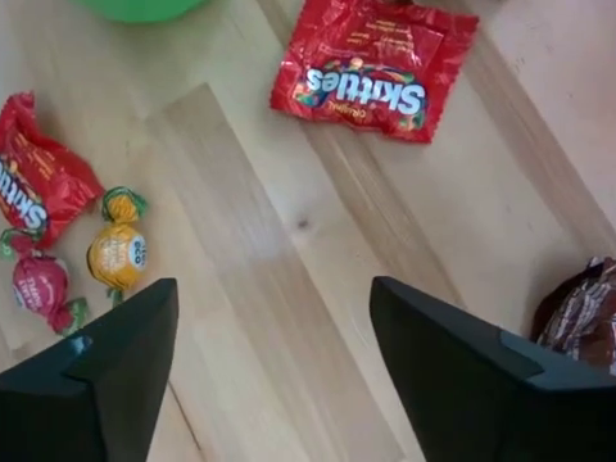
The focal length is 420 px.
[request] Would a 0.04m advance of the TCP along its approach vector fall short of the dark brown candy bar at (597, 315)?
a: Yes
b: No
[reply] a
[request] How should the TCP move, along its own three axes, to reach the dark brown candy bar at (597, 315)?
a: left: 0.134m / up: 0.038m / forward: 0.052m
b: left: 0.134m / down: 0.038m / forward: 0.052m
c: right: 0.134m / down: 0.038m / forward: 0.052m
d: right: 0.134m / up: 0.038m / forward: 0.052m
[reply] c
